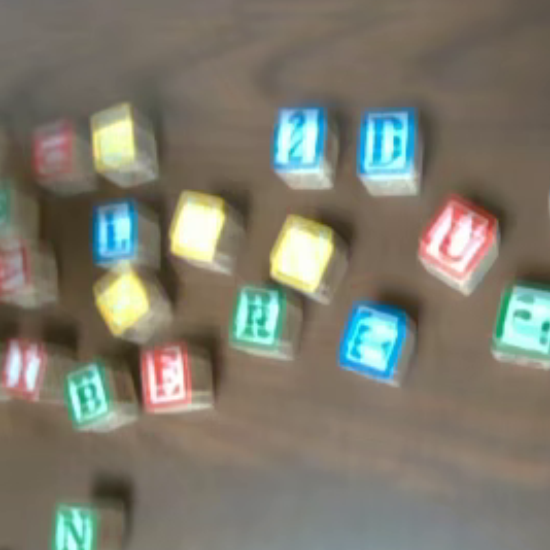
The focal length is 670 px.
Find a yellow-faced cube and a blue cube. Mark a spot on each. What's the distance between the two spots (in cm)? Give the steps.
Yellow-faced cube: at (307, 260), depth ~ 37.0 cm
Blue cube: at (375, 347), depth ~ 34.8 cm
Offset in the image plane ~ 5.9 cm
Depth offset = 37.0 - 34.8 = 2.2 cm
Distance = sqrt(offset in the image plane**2 + depth offset**2) = sqrt(5.9**2 + 2.2**2) = 6.3 cm
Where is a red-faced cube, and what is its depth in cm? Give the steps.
Location: (458, 242)
Edges: (440, 276), (481, 210)
Apparent span = sqrt((481 - 440)**2 + (276 - 210)**2) = 78 px
Physical span ~ 4.0 cm
Depth = focal length * physical span / apparent span = 670 * 4.0 / 78 = 34.4 cm
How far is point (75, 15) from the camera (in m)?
0.500
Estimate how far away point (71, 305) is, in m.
0.455
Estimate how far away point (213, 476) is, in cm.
39.9
